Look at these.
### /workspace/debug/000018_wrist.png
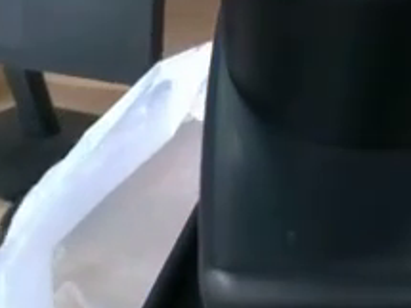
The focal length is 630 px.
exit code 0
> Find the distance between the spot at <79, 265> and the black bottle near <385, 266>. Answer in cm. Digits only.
39.2
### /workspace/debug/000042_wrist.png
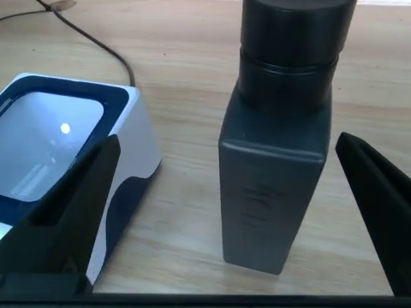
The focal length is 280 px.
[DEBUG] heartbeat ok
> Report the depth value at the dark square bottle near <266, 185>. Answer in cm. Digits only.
9.6
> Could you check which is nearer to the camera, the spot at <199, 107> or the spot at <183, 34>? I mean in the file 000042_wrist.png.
spot at <199, 107>
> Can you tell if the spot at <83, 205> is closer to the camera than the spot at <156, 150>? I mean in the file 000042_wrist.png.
yes
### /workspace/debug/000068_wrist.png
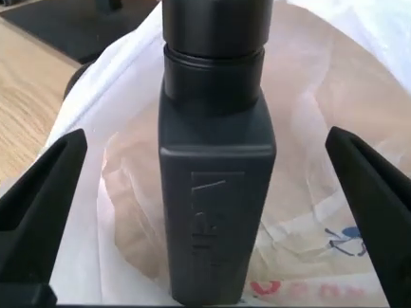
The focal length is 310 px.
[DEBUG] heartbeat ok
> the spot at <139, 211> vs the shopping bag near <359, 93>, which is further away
shopping bag near <359, 93>
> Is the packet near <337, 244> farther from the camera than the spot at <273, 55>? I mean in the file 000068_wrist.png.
no
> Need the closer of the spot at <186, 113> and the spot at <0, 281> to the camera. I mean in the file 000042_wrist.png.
spot at <0, 281>
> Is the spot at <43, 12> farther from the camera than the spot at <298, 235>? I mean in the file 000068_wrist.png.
yes
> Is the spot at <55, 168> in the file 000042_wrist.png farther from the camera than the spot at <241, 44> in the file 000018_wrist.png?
yes
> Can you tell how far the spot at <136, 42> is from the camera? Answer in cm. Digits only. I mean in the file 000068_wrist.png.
15.0
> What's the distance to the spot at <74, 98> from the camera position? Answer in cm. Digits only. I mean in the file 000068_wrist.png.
15.1
